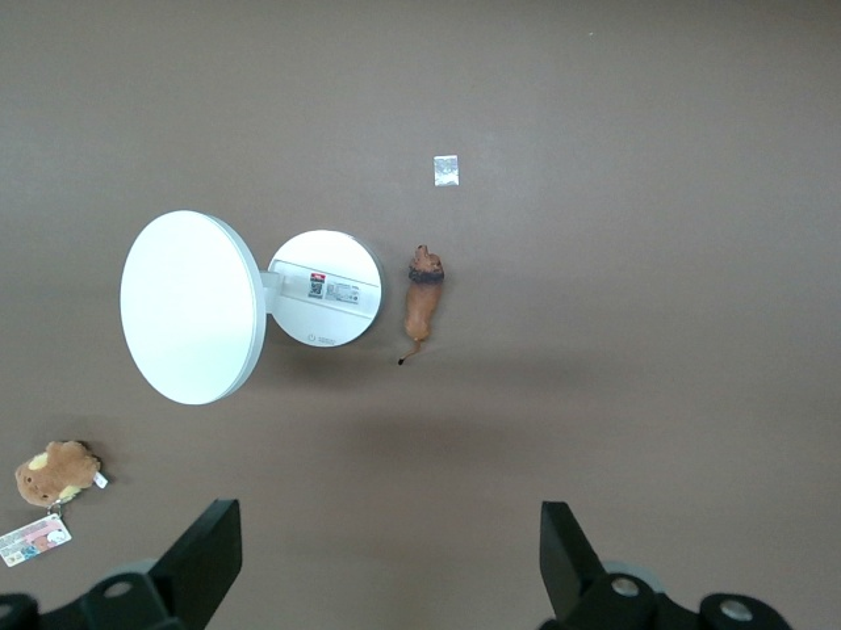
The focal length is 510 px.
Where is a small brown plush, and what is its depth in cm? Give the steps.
Pixel: (66, 469)
Endpoints: (42, 454), (74, 497)
Apparent size = √((74 - 42)² + (497 - 454)²) = 54 px
Actual size ≈ 5.8 cm
Distance from the camera = focal length × actual size / apparent size = 510 × 5.8 / 54 = 54.8 cm
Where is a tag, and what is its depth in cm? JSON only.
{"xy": [24, 544], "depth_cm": 58.6}
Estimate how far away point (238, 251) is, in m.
0.287
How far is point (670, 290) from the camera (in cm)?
52.7
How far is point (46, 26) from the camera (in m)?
0.513
